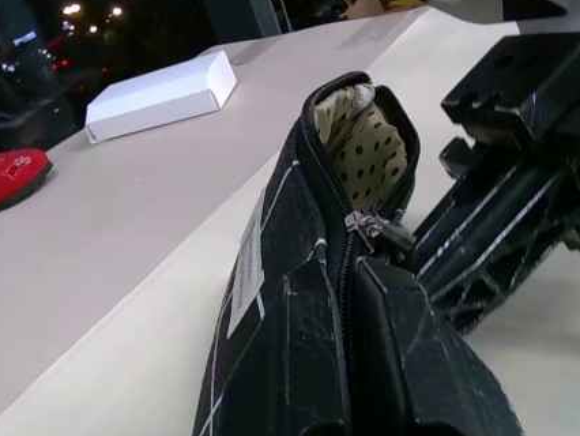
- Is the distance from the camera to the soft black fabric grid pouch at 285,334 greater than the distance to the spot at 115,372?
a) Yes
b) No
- b
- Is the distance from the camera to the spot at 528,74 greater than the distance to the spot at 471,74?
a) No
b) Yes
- a
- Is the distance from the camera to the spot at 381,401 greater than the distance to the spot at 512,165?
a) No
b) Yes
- a
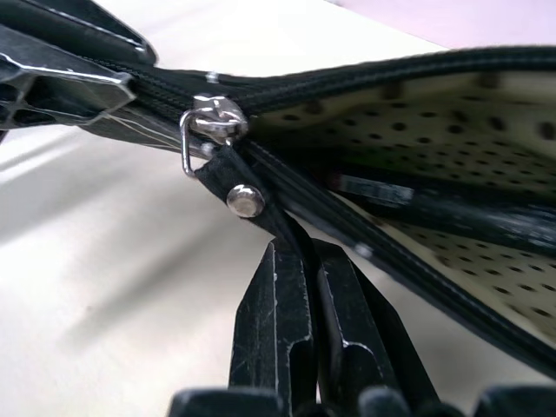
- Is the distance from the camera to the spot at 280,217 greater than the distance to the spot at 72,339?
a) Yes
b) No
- b
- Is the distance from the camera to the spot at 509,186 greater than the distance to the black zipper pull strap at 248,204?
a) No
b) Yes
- b
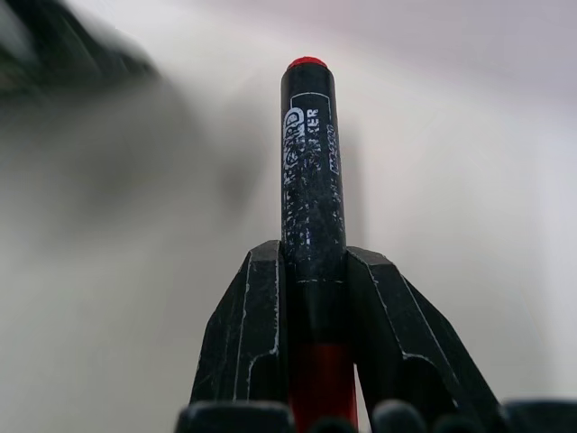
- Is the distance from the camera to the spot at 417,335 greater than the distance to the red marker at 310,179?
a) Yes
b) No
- b
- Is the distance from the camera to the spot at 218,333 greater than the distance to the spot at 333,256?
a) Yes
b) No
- b
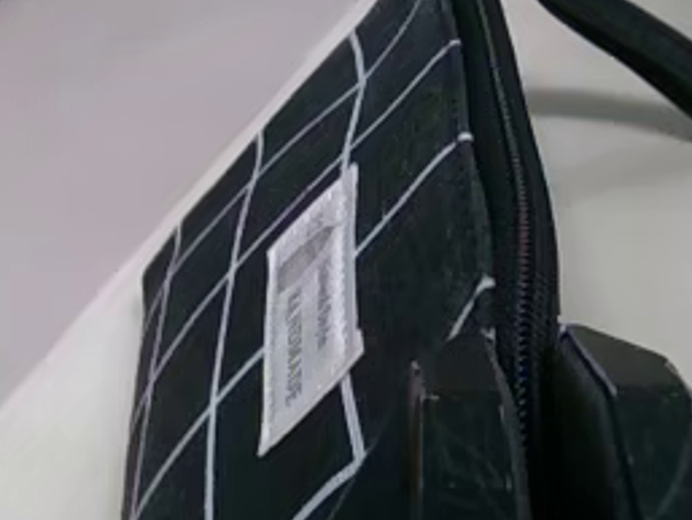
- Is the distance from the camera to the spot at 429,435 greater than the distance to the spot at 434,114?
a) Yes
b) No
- b
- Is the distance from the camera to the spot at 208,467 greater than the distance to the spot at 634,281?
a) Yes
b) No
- b
